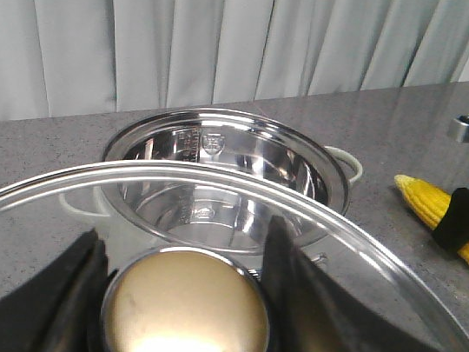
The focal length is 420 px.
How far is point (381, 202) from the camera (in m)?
0.610
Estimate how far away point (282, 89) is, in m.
0.881
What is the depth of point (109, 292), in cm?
9.9
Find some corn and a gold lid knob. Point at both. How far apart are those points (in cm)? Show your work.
Corn: at (427, 200), depth ≈ 55.9 cm
Gold lid knob: at (184, 317), depth ≈ 9.4 cm
Offset across the image ≈ 30.7 cm
Depth offset = 55.9 - 9.4 = 46.5 cm
Distance = √(offset across the image² + depth offset²) = √(30.7² + 46.5²) = 55.7 cm
